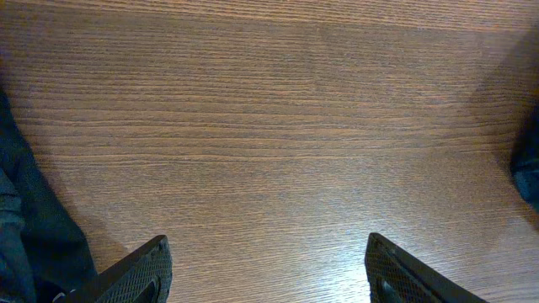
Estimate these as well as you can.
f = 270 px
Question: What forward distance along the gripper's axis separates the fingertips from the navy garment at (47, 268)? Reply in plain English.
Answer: The along-axis distance from the fingertips to the navy garment at (47, 268) works out to 1.9 in.

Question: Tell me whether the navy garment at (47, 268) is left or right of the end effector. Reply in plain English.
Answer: In this image, the navy garment at (47, 268) sits on the gripper's left.

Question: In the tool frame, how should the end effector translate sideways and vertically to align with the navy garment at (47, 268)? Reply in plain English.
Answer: The sideways and vertical offset from the gripper's axis to the navy garment at (47, 268) is 5.5 in to the left and 2.7 in down.

